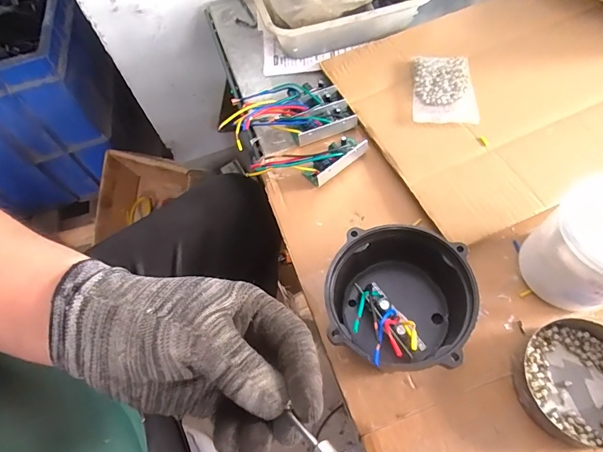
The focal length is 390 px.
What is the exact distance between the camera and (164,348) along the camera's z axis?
0.671 ft

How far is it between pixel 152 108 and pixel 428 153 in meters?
0.644

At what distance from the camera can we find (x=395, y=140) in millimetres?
488

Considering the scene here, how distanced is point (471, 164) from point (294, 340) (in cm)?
34.5

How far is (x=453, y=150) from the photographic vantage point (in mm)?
475

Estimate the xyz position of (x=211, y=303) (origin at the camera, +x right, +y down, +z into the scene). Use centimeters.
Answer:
(-5.1, 4.4, 22.6)

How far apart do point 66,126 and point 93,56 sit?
183mm

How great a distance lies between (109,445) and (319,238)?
27.3cm

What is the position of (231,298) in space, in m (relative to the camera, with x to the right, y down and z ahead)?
(-0.042, 0.044, 0.240)

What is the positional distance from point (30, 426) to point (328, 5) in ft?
1.834

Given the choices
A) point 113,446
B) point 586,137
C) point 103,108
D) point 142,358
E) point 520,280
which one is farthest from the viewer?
point 103,108

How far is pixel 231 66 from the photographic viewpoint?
0.639 metres

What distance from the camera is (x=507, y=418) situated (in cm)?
35.3

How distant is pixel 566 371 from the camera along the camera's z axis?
1.194ft

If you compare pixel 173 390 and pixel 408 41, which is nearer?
pixel 173 390

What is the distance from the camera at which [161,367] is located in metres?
0.206

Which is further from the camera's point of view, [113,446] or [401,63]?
[401,63]

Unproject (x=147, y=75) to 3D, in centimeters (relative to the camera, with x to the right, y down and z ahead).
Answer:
(-31.2, -30.6, 80.1)

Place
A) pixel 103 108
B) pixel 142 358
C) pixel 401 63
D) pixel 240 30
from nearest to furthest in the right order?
1. pixel 142 358
2. pixel 401 63
3. pixel 240 30
4. pixel 103 108

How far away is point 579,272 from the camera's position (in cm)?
32.8

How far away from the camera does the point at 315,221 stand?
460 millimetres

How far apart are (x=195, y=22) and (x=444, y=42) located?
46.0 cm

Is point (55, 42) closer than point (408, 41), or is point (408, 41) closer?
point (408, 41)
